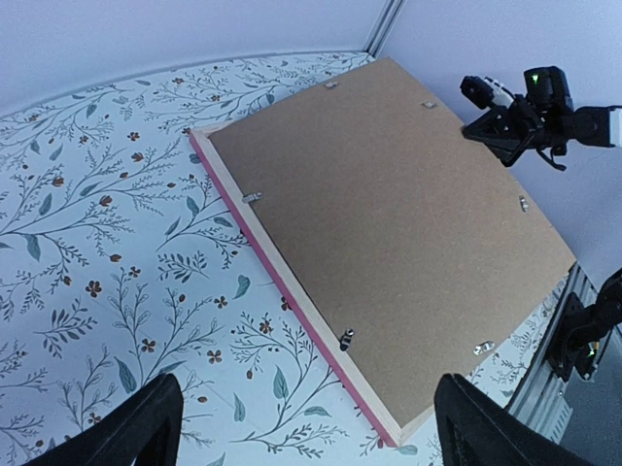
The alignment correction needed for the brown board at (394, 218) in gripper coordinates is 9cm right and 5cm down.
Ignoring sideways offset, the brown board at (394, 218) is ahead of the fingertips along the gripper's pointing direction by 26cm.
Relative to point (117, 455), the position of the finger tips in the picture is higher.
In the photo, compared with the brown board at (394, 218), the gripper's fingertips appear lower.
